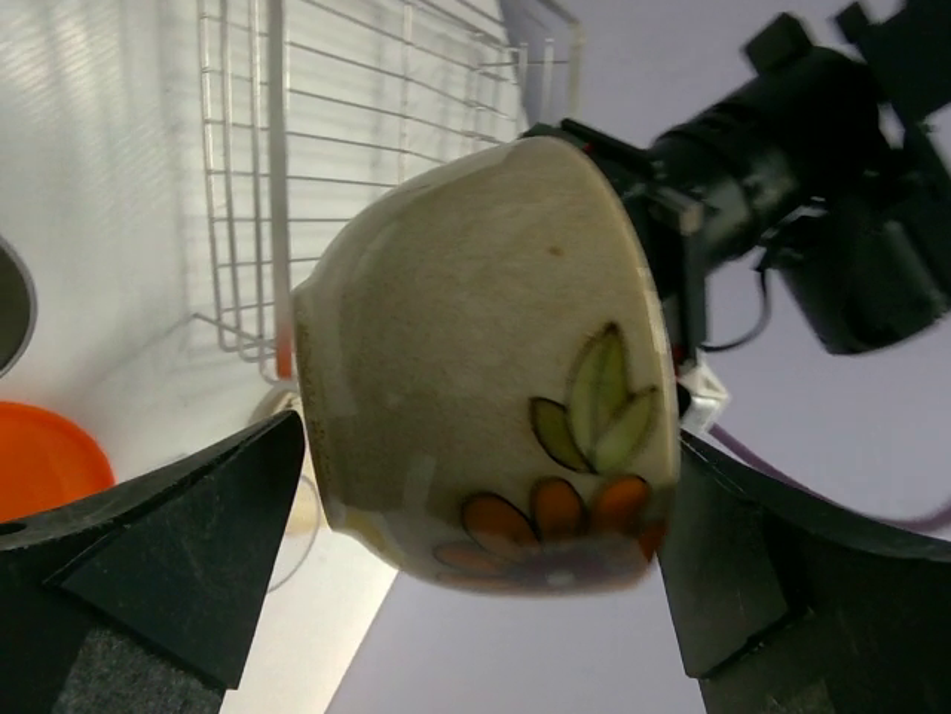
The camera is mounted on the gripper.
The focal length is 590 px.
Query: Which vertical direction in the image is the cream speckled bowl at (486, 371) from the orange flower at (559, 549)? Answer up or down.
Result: up
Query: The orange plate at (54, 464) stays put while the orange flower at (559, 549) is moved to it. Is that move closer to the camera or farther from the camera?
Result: farther
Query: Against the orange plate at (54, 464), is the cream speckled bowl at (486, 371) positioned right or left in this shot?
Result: right
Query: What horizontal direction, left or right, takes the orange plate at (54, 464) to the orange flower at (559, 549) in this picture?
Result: right
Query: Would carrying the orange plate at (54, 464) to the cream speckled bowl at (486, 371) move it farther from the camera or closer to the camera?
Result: closer
